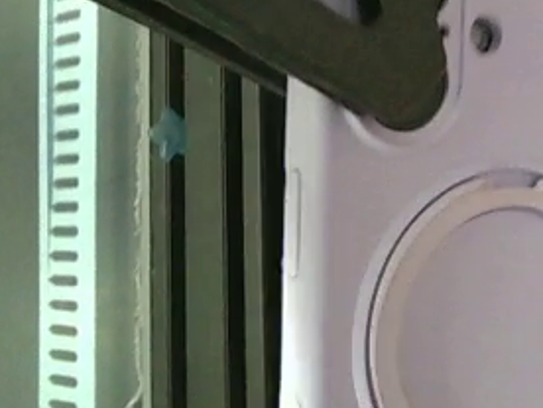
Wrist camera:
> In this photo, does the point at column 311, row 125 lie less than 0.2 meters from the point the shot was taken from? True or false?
true
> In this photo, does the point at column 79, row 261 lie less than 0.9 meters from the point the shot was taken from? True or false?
true
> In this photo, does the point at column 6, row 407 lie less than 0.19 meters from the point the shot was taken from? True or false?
false
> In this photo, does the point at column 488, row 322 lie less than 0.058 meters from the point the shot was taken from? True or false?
false
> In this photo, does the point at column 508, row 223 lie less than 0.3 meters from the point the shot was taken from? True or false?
true
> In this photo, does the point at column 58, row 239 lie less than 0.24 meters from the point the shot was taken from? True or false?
false
